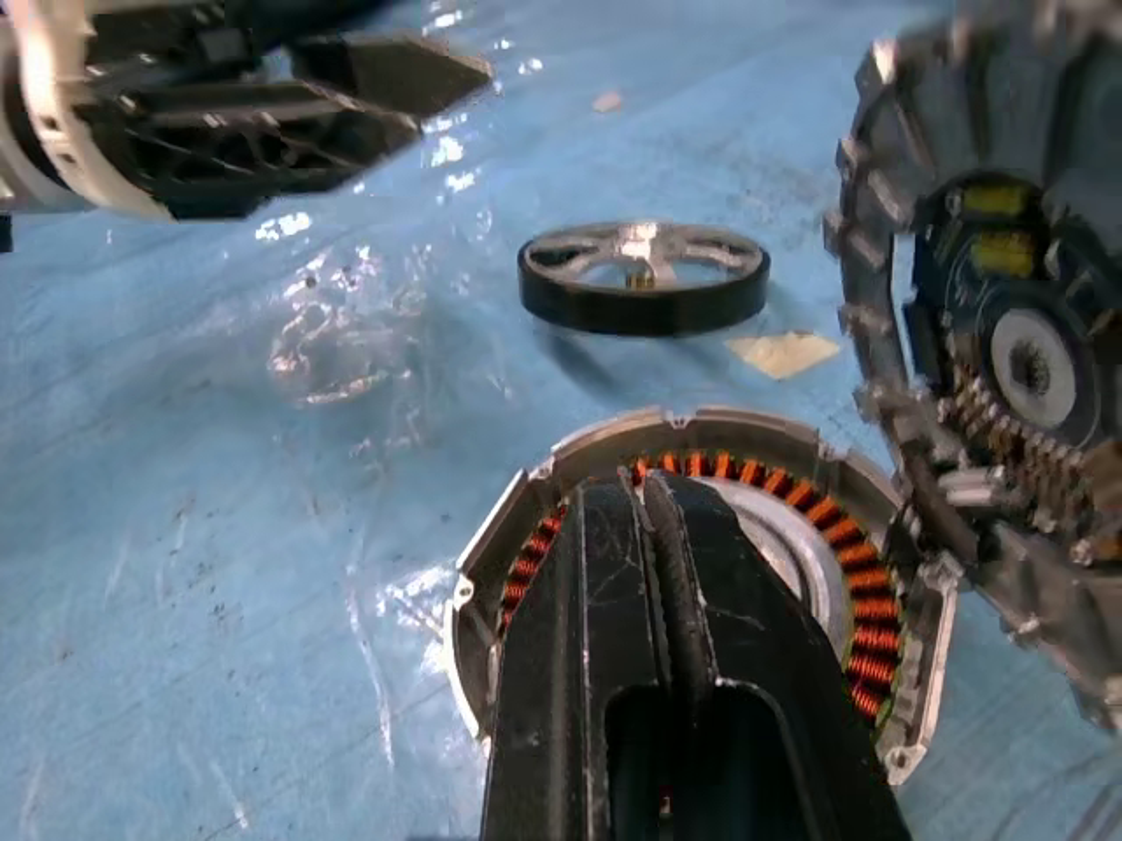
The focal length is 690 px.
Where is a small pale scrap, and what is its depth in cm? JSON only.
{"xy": [781, 354], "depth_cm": 21.8}
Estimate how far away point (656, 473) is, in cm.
9.3
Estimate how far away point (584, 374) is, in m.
0.233
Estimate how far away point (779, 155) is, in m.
0.311
